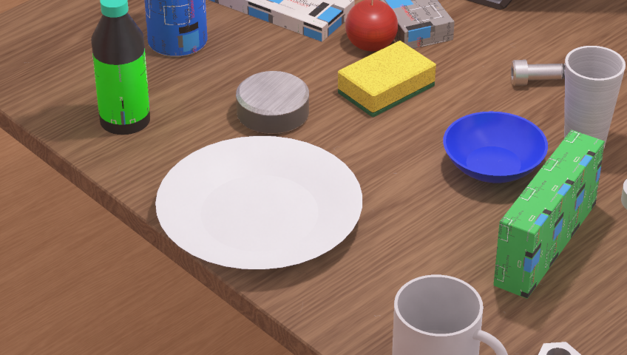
| viewer distance to the bottle located at (120, 70) | 180 centimeters |
| viewer distance to the point at (498, 161) | 181 centimeters |
| viewer distance to the point at (571, 143) | 170 centimeters |
| viewer distance to the sponge located at (386, 78) | 188 centimeters |
| viewer distance to the bowl located at (495, 146) | 183 centimeters |
| viewer distance to the box located at (548, 214) | 161 centimeters |
| depth at the point at (408, 100) | 190 centimeters |
| the point at (356, 117) depth value | 188 centimeters |
